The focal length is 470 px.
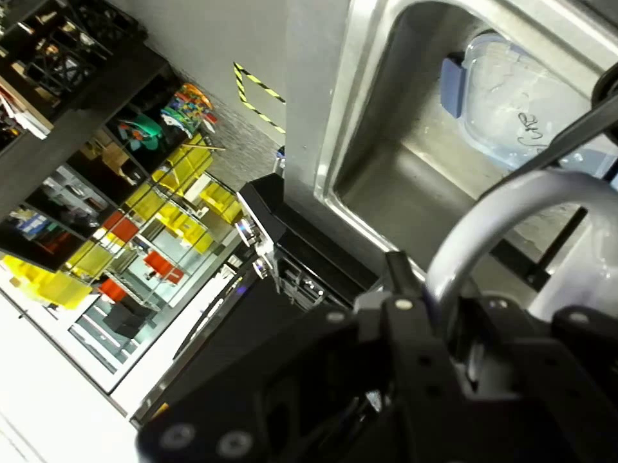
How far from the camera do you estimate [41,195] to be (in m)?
3.63

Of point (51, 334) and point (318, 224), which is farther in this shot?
point (51, 334)

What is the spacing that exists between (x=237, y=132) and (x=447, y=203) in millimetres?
3295

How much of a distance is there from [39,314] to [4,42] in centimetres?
316.3

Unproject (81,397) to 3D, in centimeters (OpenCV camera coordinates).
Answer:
(-252.7, 185.1, 544.5)

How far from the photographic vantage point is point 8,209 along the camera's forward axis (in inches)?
132.25

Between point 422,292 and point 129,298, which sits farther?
point 129,298

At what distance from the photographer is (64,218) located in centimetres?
391.1

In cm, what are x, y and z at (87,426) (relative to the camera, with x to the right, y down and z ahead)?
(-242.1, 214.4, 536.5)

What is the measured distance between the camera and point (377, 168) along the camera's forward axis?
28.24 inches

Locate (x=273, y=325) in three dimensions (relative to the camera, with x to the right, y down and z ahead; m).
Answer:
(-0.167, 0.448, 2.259)

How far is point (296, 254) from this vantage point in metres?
0.91

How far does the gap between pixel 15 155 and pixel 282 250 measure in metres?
3.19

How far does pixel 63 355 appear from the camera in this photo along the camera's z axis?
5530mm

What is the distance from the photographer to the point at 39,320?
5.58m

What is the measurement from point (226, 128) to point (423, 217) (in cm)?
344.9

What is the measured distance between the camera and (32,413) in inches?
212.05

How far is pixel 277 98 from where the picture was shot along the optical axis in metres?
2.73

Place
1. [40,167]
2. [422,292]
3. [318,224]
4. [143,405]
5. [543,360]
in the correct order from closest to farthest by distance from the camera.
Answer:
[543,360], [422,292], [318,224], [143,405], [40,167]

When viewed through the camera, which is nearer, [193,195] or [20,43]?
[20,43]

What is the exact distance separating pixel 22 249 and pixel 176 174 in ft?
4.79

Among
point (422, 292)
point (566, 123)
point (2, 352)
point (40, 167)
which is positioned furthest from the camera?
point (2, 352)

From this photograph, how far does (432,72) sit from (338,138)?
0.13 m
